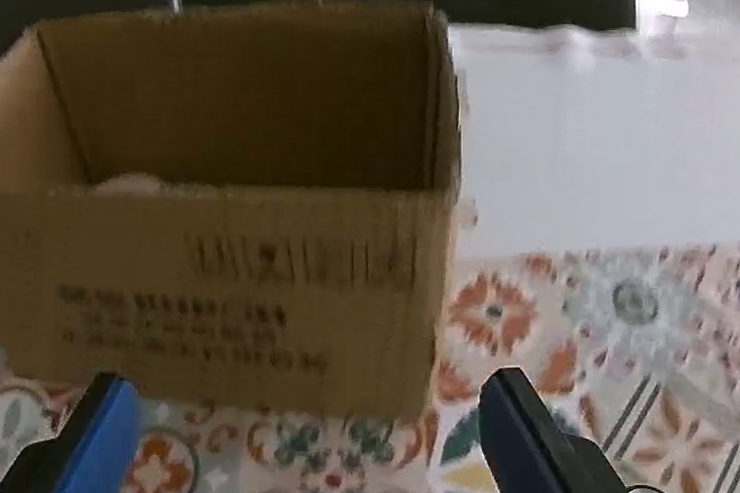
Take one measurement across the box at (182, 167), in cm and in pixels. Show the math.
Actual size ≈ 20.1 cm
Opposite edges: (171, 397), (190, 12)
Size in pixels = √((190 − 171)² + (397 − 12)²) = 385 px
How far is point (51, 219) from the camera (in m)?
0.22
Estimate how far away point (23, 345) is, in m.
0.30
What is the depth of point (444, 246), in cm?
20.7
